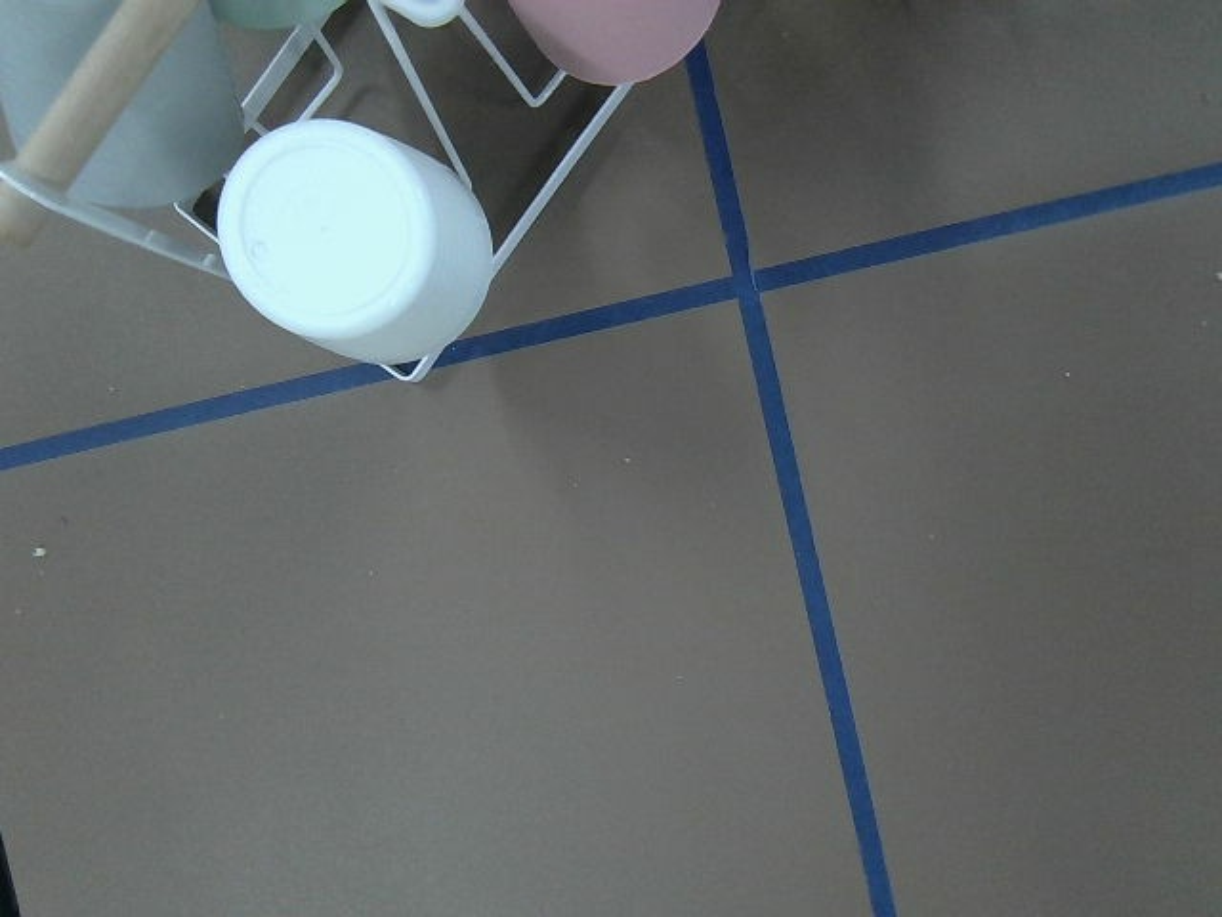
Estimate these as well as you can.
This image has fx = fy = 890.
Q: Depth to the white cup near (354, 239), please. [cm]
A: 22.9
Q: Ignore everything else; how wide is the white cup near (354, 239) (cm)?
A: 7.5
